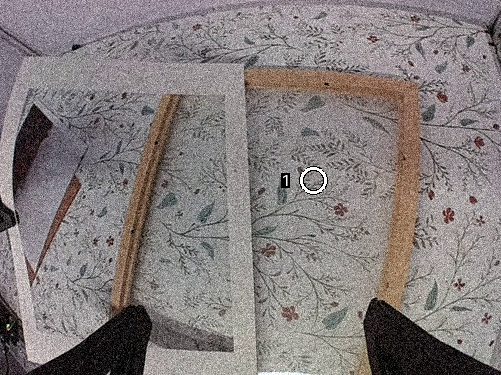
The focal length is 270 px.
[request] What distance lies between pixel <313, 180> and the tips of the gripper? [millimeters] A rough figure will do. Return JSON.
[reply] {"result_mm": 220}
